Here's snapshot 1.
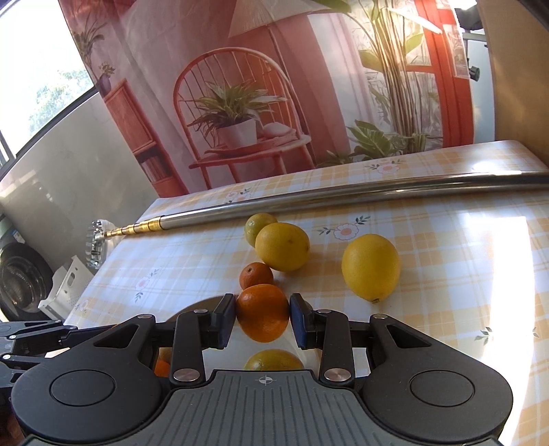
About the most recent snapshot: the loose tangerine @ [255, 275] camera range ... 10.5 inches
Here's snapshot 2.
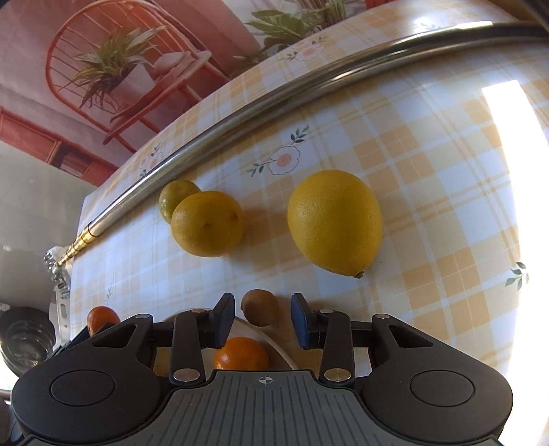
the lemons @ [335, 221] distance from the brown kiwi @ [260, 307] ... 3.1 inches
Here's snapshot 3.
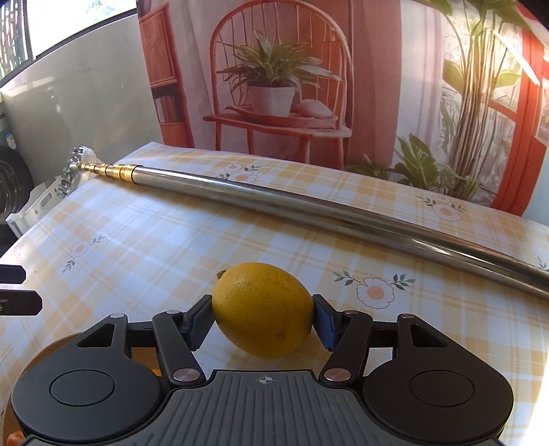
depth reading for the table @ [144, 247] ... 9.8 inches
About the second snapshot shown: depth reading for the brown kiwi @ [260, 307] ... 6.6 inches
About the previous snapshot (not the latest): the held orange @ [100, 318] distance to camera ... 7.1 inches
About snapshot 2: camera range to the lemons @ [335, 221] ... 4.9 inches
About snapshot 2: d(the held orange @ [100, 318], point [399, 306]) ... 8.9 inches
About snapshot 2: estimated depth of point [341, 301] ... 6.2 inches
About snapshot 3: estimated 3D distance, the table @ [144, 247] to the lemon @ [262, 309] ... 7.3 inches
